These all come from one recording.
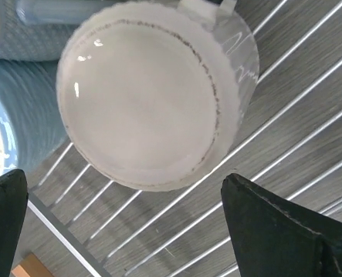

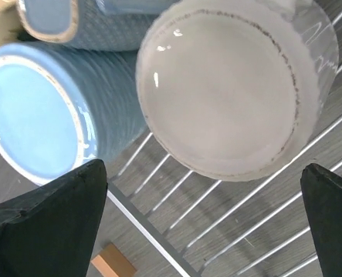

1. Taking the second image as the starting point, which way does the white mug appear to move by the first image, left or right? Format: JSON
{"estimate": "left"}
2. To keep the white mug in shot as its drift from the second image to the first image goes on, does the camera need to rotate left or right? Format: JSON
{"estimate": "left"}
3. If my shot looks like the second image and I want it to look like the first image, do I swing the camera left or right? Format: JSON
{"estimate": "right"}
